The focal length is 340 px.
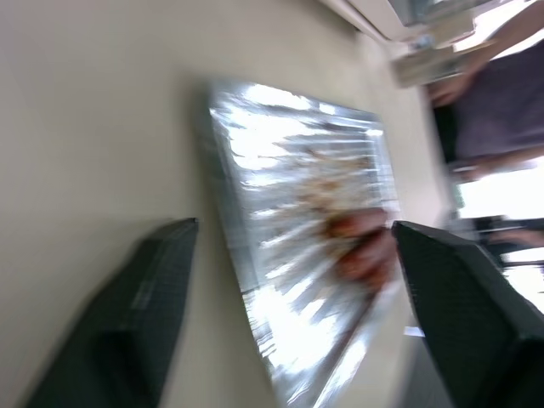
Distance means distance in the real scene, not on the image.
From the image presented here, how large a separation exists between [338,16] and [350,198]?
15.2 centimetres

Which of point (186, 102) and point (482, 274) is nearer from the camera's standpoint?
point (482, 274)

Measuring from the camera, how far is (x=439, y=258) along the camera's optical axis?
0.08 metres

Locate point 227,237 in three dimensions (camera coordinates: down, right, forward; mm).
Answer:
(11, -15, 113)

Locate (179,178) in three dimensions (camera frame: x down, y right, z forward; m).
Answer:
(-0.008, -0.028, 0.104)

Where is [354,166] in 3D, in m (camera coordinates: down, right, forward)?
(-0.026, 0.056, 0.224)

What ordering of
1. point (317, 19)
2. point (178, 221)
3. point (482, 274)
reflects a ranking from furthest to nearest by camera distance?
1. point (317, 19)
2. point (178, 221)
3. point (482, 274)

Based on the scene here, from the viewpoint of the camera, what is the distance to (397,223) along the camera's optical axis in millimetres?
101

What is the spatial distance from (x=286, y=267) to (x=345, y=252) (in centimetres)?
5.8

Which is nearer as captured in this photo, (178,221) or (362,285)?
(178,221)

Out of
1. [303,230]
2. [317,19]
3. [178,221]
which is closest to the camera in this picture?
[178,221]

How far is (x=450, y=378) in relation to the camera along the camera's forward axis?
0.07 metres

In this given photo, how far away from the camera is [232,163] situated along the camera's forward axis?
12.0 cm

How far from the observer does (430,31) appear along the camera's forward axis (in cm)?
30.6

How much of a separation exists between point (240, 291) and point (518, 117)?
1120 mm

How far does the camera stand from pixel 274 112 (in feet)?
0.48

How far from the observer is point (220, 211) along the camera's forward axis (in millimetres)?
114

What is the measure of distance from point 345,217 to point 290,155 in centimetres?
5.7

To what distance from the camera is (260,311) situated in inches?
4.54

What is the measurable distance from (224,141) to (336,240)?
0.09 metres

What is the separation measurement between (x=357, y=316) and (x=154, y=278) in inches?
5.75

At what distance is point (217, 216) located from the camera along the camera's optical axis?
113 mm

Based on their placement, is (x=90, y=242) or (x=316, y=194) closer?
(x=90, y=242)
